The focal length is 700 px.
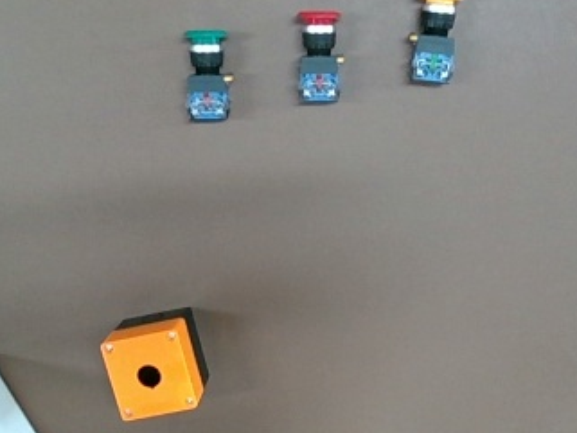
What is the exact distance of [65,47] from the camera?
25.17 inches

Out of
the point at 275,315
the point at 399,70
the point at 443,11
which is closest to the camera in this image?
the point at 443,11

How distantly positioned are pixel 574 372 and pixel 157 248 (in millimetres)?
425

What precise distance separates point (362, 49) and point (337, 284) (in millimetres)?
221

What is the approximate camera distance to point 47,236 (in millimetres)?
677

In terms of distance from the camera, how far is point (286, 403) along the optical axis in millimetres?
696

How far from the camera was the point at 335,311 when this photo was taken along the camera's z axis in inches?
26.46

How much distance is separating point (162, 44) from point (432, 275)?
1.076 ft

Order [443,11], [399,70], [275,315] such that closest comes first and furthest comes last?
[443,11]
[399,70]
[275,315]

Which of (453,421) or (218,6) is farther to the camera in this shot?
(453,421)

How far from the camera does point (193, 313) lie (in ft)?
2.240

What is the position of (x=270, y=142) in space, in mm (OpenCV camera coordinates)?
(-16, -68, 643)

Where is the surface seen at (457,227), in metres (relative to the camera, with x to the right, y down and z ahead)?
(0.159, 0.010, 0.646)

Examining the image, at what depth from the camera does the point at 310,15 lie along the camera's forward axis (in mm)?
595

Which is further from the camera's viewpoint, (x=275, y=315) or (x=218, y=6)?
(x=275, y=315)

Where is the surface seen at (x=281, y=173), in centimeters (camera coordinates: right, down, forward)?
(-0.6, -4.0, 64.8)

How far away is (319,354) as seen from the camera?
0.683 m

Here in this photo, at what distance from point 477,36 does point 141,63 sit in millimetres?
302

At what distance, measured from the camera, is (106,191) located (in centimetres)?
66.4

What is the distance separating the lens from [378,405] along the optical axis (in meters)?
0.689

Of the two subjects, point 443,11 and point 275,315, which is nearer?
point 443,11

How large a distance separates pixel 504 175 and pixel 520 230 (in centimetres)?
5.6

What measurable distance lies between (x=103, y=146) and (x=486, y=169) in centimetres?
35.4
